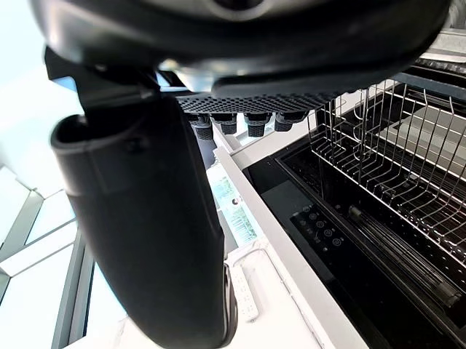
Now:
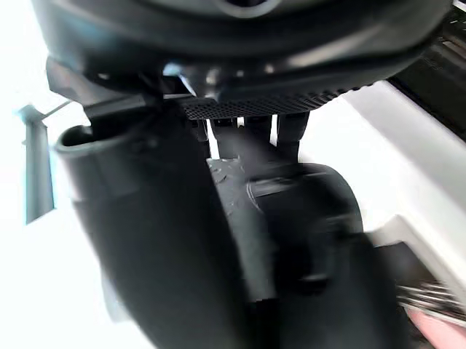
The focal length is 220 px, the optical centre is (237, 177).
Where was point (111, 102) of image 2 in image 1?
moved
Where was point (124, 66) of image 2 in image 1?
on the gripper
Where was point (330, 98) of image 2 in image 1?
on the gripper
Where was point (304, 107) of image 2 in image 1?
on the gripper
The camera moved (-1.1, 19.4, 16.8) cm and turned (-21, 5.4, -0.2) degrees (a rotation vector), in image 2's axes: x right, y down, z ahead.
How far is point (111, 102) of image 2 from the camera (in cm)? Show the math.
Same point in image 1: it moved, so can't triangulate
Depth by eye: about 5.2 cm
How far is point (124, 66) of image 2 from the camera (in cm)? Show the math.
Same point in image 1: it moves with the camera, so can't triangulate
Depth by eye: about 4.8 cm
